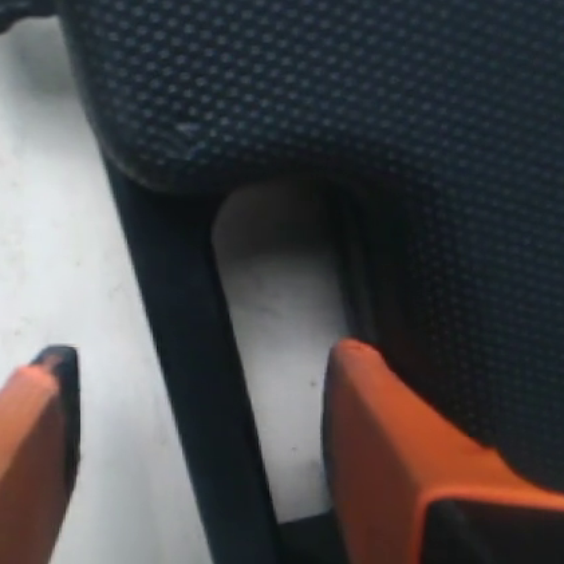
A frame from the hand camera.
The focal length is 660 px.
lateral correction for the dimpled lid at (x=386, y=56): Right
